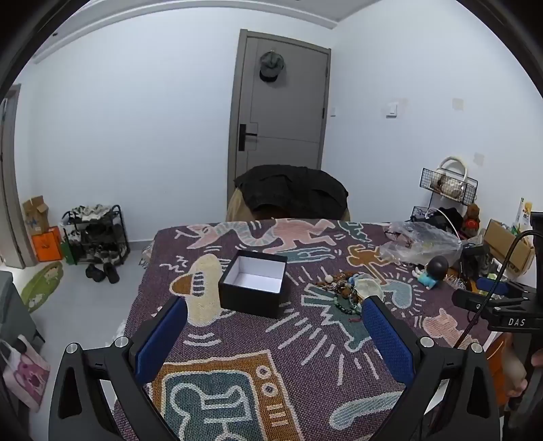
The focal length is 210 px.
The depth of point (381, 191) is one hundred twenty-three centimetres.
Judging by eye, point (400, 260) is forty-nine centimetres from the camera.
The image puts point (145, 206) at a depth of one hundred sixty-one centimetres.
